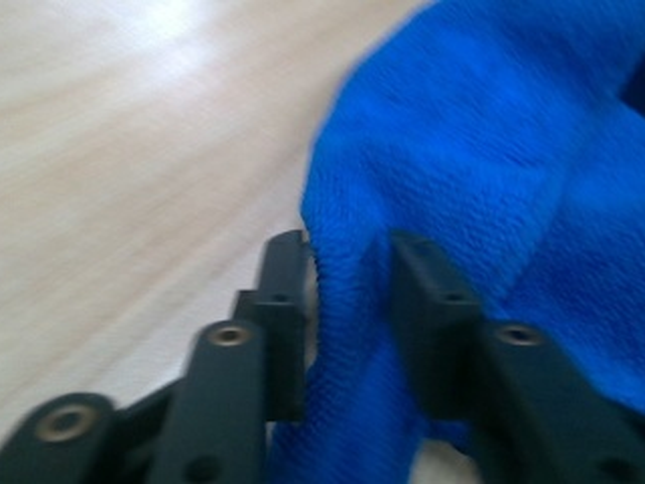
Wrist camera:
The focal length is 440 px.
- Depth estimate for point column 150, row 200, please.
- Approx. 13.5 centimetres
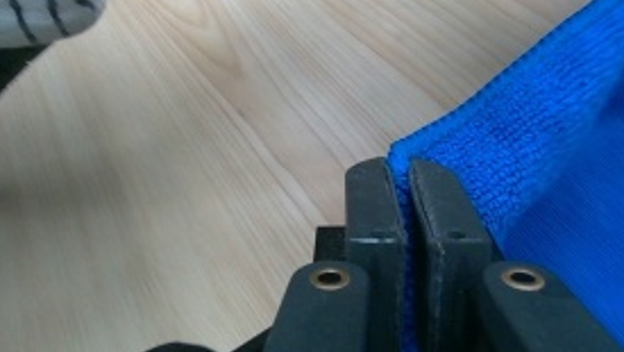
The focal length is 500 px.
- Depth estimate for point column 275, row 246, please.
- Approx. 17.0 centimetres
